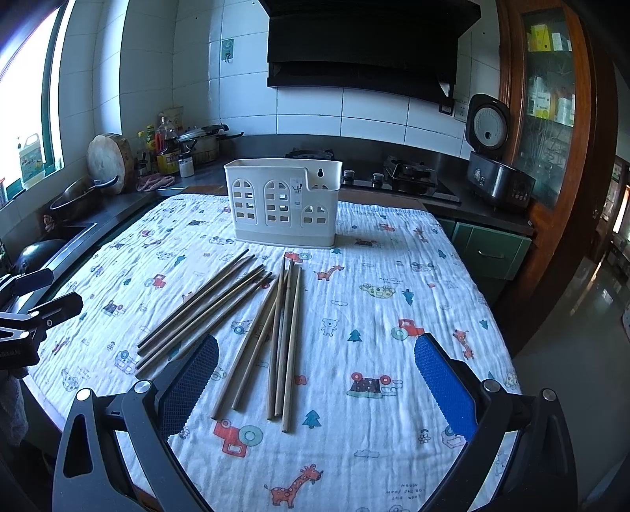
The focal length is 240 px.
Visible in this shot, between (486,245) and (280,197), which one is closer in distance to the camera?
(280,197)

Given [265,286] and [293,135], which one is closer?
[265,286]

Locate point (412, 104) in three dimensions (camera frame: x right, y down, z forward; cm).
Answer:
(48.5, -80.8, 92.8)

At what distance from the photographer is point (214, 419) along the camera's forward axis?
18.2 cm

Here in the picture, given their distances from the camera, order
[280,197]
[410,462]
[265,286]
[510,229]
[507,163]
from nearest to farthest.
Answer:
[410,462], [265,286], [280,197], [510,229], [507,163]

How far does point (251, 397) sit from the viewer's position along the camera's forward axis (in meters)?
0.206

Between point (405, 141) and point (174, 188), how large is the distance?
3.581 feet

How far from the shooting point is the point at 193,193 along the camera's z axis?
680 millimetres

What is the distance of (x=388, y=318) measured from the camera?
0.296 metres

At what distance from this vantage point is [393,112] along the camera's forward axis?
971mm

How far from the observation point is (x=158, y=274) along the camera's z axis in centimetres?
35.0

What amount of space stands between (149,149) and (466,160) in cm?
161.8

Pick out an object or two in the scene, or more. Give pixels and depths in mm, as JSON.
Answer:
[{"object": "gas stove", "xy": [410, 175], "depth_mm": 885}, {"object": "rice cooker", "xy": [496, 169], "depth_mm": 688}, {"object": "white plastic utensil holder", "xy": [282, 203], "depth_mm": 383}, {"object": "cloth", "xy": [394, 284], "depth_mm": 349}]

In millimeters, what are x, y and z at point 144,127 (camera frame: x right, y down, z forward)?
(-870, -725, 856)

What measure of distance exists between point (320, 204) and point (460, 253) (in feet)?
2.142

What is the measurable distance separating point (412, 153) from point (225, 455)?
4.297 feet

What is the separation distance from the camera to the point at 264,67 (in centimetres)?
89.2

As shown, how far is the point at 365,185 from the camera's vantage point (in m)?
0.798
